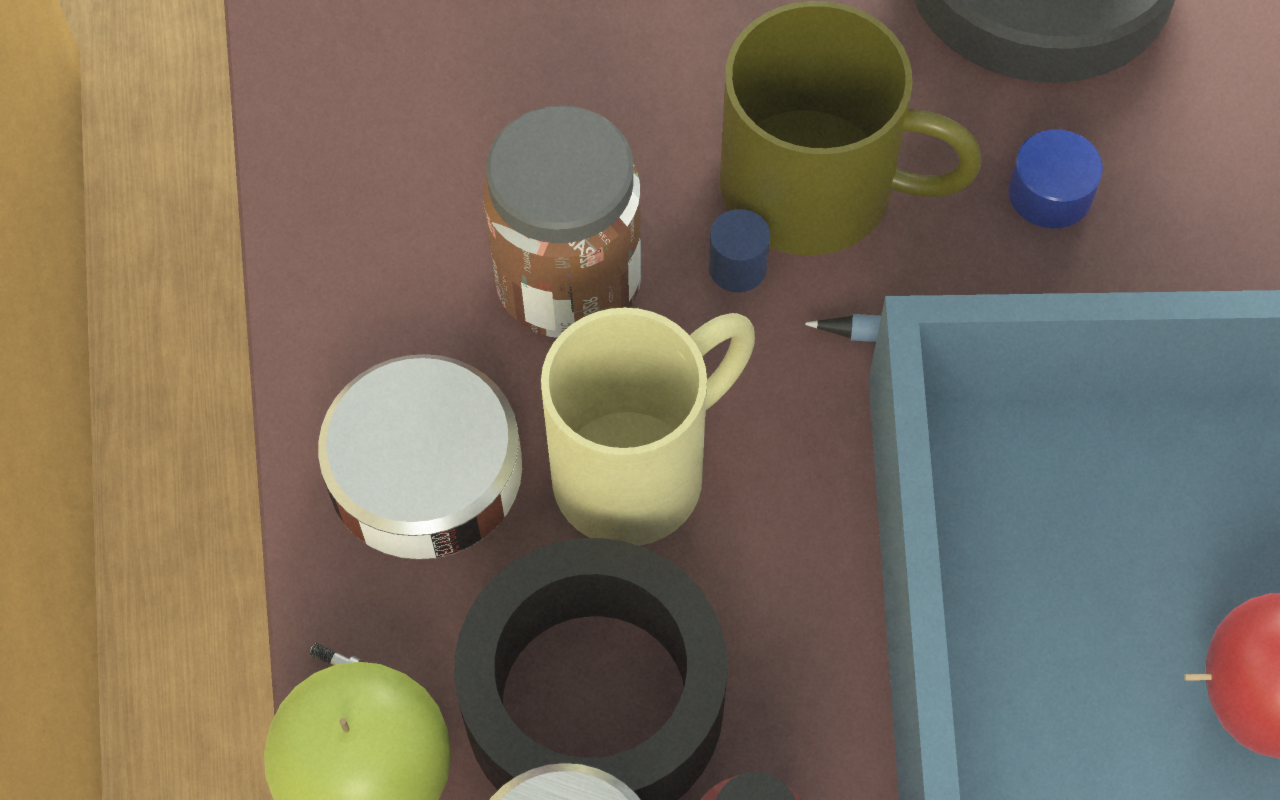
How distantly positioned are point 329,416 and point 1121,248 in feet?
1.216

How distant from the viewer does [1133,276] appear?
922mm

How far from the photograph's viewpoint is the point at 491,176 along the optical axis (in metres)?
0.835

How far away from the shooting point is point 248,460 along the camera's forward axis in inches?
67.08

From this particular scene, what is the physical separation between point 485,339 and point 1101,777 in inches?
12.93

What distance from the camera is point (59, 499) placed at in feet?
5.145

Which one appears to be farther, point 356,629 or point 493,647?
point 356,629

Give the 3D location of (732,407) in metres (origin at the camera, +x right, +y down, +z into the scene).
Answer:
(0.041, 0.003, 0.893)

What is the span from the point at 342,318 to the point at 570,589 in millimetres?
184

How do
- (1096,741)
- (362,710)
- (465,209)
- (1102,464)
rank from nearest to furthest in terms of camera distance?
(362,710) → (1096,741) → (1102,464) → (465,209)

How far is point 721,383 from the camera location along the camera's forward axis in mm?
866

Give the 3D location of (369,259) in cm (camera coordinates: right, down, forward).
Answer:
(-12.5, -6.5, 92.9)

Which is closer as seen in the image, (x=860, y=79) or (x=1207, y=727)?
(x=1207, y=727)

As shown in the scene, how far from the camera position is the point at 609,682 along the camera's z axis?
836mm

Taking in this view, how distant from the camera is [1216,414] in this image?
2.909 feet

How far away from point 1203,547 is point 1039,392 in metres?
0.096

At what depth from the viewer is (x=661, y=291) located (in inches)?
36.24
